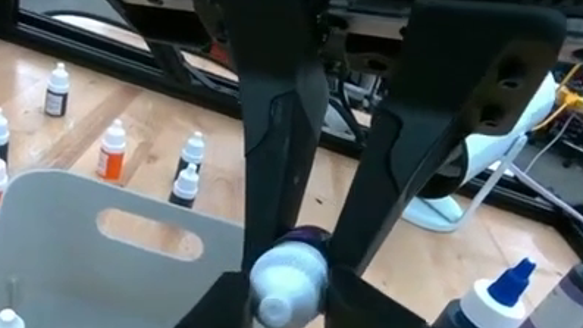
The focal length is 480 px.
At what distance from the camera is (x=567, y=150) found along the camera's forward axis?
359.1cm

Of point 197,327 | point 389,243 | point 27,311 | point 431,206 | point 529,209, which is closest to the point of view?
point 197,327

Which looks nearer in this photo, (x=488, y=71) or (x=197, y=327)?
(x=197, y=327)

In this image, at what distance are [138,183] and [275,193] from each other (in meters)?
0.29

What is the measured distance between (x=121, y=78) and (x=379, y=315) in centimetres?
52.7

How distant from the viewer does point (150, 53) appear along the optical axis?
0.57 metres

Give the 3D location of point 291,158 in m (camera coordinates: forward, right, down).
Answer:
(0.124, 0.000, -0.001)

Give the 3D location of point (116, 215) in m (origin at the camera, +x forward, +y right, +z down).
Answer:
(0.335, -0.128, 0.037)

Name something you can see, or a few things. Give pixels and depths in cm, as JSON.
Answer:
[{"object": "white cap", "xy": [285, 289], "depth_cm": 9.5}]

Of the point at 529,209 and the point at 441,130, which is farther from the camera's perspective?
the point at 529,209

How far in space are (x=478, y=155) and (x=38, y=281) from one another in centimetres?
35.1

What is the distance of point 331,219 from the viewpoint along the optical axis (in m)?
0.44

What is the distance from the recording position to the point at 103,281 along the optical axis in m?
0.25

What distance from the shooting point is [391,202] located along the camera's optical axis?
113mm

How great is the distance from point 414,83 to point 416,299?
0.30 meters

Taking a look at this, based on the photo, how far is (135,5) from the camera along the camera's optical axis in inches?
6.32

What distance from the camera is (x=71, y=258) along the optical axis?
24.0 cm

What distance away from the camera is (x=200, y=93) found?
55.3 centimetres
